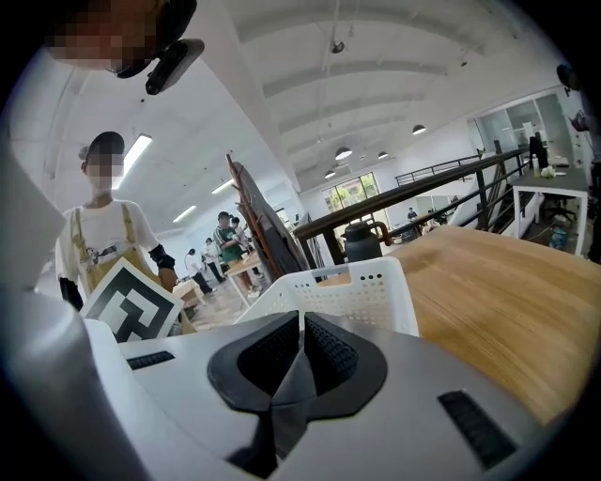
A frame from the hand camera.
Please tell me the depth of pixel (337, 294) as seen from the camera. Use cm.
~27.2 cm
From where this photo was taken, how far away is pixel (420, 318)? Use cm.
~26.0 cm
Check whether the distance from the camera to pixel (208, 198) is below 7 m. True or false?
True
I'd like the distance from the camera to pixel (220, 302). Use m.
~2.725 m
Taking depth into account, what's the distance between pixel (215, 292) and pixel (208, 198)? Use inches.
~131.9 in
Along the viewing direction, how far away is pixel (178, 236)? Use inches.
~183.8 in
